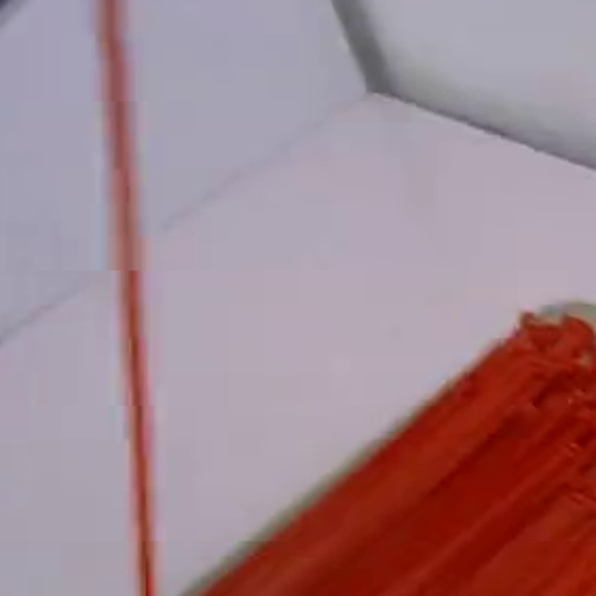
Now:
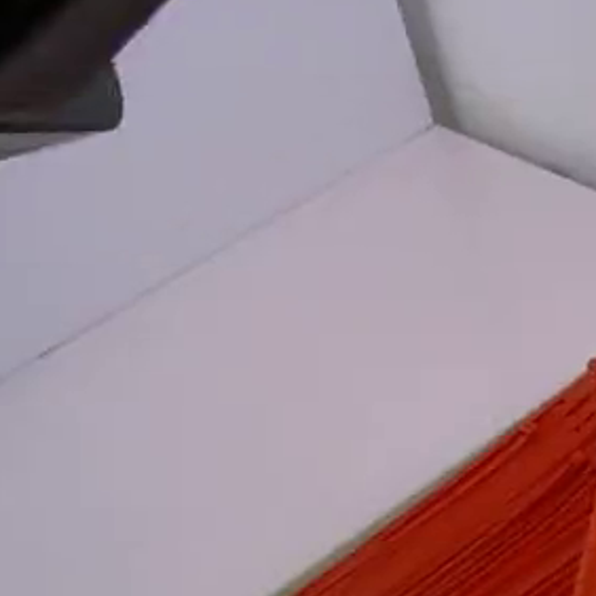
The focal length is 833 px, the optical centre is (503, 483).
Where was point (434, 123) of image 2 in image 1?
[369, 92]
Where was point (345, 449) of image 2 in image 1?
[288, 418]
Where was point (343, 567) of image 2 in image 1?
[288, 533]
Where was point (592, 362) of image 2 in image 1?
[524, 316]
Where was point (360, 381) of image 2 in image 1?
[301, 351]
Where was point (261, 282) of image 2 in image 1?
[201, 260]
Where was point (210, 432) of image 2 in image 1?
[155, 411]
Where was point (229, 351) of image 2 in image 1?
[171, 331]
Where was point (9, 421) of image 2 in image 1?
out of view
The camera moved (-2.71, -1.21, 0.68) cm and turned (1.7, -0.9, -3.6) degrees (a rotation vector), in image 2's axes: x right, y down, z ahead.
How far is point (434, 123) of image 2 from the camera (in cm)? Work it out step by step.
Match in image 1: (369, 92)
Lens distortion: small
Corrected for the turn = (369, 92) rotated by (-1.7, 0.9, 3.6) degrees = (408, 115)
Disparity in x = 408 − 434 = -26 px
Pixels from centre = 408 − 503 = -95 px
Depth = (focal length × move right − pixels from centre × move ahead) ÷ disparity = (833 × (-2.71) − (-95) × 0.68) ÷ (-26) = (-2257.43 − (-64.6)) ÷ (-26) = -2192.83 ÷ (-26) = 84.3 cm
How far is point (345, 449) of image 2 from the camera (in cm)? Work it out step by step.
Match in image 1: (288, 418)
Lens distortion: small
Corrected for the turn = (288, 418) rotated by (-1.7, 0.9, 3.6) degrees = (306, 430)
Disparity in x = 306 − 345 = -39 px
Pixels from centre = 306 − 503 = -197 px
Depth = (focal length × move right − pixels from centre × move ahead) ÷ disparity = (833 × (-2.71) − (-197) × 0.68) ÷ (-39) = (-2257.43 − (-133.96)) ÷ (-39) = -2123.47 ÷ (-39) = 54.4 cm
